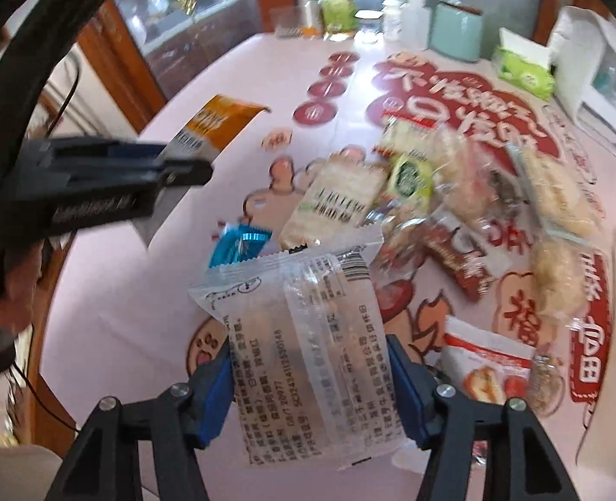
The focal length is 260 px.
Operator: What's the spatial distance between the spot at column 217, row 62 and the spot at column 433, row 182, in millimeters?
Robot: I'd say 547 millimeters.
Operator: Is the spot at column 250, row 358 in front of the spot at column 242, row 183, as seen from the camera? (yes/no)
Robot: Yes.
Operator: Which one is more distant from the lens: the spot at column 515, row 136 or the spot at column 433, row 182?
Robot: The spot at column 515, row 136.
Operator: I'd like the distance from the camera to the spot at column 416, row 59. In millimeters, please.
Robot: It's about 365 millimeters away.
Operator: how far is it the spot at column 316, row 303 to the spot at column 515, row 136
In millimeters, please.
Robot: Around 373 millimeters.
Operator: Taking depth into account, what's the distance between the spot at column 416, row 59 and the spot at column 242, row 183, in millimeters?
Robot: Somewhere around 409 millimeters.
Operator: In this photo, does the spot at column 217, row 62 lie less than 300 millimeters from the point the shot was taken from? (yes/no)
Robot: No.
